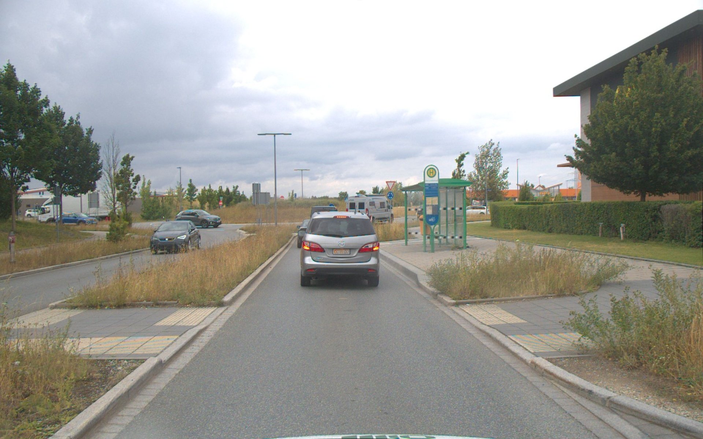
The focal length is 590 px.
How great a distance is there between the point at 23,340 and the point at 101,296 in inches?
197

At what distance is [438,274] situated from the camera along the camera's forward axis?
11192mm

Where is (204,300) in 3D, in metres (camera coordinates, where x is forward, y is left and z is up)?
(9.96, 2.57, -1.36)

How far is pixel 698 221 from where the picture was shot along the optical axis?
18.2 metres

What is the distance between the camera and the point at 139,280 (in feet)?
35.9

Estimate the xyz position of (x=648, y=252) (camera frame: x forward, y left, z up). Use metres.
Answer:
(15.91, -7.83, -0.95)

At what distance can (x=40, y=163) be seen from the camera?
33703 mm

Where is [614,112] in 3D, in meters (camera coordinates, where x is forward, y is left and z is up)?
(21.97, -9.54, 3.65)

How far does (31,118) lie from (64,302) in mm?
28502

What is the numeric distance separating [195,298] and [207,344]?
118 inches

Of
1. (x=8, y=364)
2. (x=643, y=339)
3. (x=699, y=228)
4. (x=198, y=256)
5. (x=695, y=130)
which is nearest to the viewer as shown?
(x=8, y=364)

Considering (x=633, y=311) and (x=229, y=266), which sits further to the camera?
(x=229, y=266)

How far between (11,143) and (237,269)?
25.0 meters

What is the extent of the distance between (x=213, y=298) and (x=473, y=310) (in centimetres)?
438

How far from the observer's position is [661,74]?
20.8m

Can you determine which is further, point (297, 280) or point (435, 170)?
point (435, 170)

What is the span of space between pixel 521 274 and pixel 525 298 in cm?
92

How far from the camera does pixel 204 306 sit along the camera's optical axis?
977 cm

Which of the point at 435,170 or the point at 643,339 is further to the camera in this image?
the point at 435,170

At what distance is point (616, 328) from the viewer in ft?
19.6

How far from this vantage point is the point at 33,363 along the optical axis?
202 inches

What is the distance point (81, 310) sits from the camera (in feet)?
32.0

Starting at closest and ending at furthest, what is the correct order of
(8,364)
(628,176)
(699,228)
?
1. (8,364)
2. (699,228)
3. (628,176)
